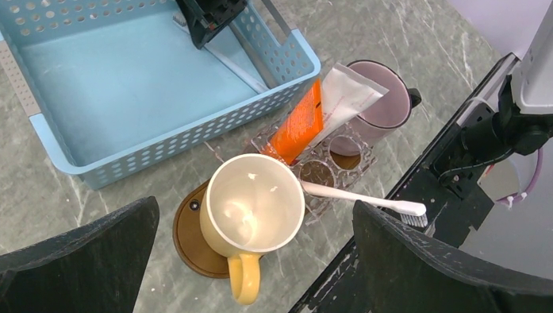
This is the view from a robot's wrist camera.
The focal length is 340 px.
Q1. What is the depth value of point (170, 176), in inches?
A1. 15.1 inches

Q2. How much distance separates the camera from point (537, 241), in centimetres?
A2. 53.1 centimetres

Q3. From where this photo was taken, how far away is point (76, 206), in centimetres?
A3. 34.1 centimetres

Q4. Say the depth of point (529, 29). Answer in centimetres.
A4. 66.5 centimetres

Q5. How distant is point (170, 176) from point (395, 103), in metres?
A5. 0.272 metres

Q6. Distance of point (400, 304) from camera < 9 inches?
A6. Yep

